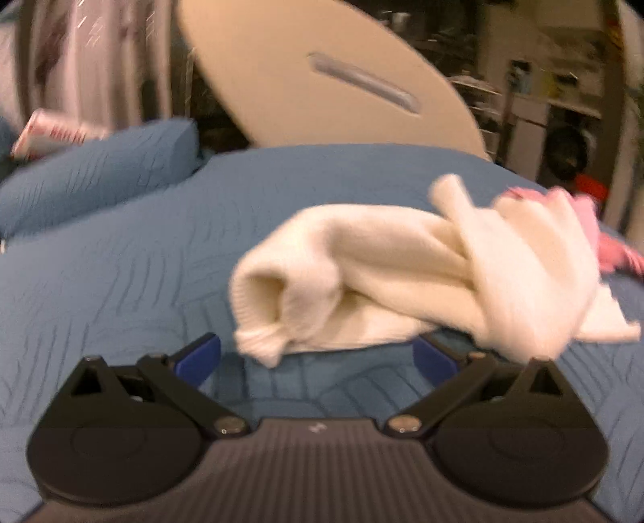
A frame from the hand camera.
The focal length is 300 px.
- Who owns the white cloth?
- Can't tell from the photo.
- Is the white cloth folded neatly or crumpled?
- Crumpled.
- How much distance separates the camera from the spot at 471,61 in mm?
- around 2368 millimeters
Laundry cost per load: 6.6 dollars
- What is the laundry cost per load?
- The laundry cost is 6.6 dollars per load.
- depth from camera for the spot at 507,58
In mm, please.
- around 2108 millimeters
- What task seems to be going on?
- Probably picking up or folding cloth.
